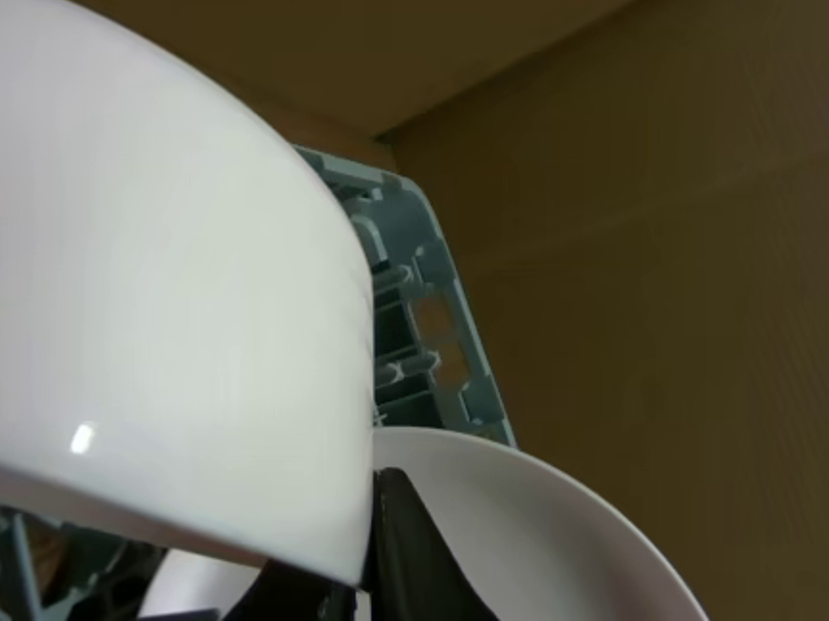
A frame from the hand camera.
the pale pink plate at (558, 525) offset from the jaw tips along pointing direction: 66 millimeters
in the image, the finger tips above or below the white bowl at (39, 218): below
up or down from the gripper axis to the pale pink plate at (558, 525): down
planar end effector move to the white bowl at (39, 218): 33 millimeters left and 49 millimeters up
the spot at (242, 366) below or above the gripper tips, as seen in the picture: above
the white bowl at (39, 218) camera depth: 65 millimeters
